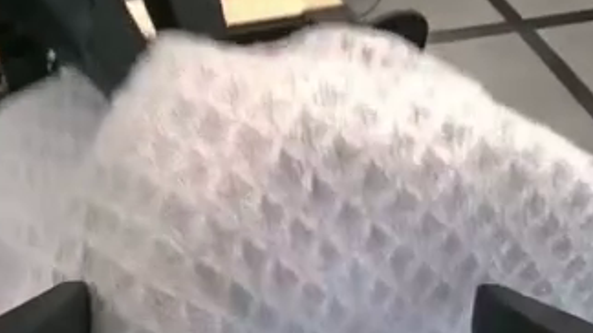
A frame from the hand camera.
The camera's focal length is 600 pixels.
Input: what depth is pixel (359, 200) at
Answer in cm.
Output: 10.8 cm
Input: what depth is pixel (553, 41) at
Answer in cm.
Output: 230.0 cm
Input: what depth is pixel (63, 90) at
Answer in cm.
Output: 15.2 cm
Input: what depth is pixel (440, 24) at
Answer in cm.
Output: 231.6 cm
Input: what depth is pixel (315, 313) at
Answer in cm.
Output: 11.0 cm
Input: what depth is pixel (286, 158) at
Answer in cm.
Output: 10.5 cm
